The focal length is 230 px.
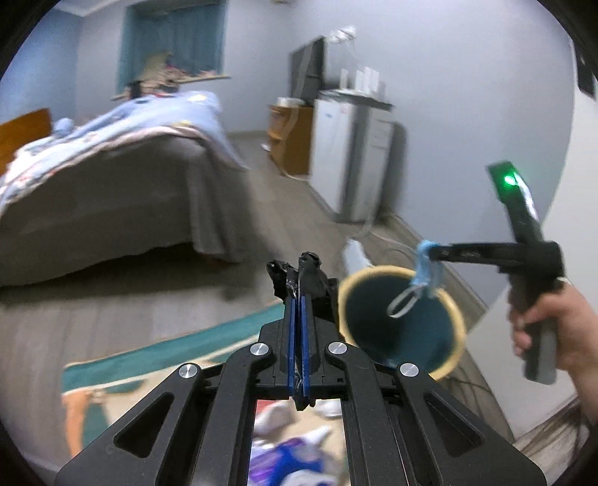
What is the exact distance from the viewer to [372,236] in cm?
105.1

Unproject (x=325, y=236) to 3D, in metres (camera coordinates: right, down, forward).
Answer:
(0.117, -0.049, 1.027)

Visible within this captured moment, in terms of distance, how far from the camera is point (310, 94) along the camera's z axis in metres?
1.217

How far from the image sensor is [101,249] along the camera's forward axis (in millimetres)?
582

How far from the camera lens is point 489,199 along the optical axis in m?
0.566

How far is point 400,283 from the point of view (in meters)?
0.464

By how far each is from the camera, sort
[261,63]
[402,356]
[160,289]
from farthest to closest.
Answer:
[261,63] → [160,289] → [402,356]

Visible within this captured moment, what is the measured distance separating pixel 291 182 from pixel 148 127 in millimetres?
1071

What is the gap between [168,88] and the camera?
203.4 cm

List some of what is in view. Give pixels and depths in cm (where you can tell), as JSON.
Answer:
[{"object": "white appliance", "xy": [359, 150], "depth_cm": 91.7}, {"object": "mask", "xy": [426, 262], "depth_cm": 27.2}, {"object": "bed", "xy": [112, 180], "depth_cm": 50.1}, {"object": "black plastic bag", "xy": [314, 280]}, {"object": "bin", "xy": [407, 329], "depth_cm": 49.4}]

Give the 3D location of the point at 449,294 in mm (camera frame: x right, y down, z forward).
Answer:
(604, 191, 775)

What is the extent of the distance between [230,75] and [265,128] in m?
0.922

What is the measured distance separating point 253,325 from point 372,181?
91.5 cm

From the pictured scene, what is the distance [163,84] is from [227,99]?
91.8 centimetres

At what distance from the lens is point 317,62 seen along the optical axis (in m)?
1.079

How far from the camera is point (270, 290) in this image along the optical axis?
75.2cm

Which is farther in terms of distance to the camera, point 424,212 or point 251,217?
point 251,217

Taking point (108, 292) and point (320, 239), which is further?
point (320, 239)
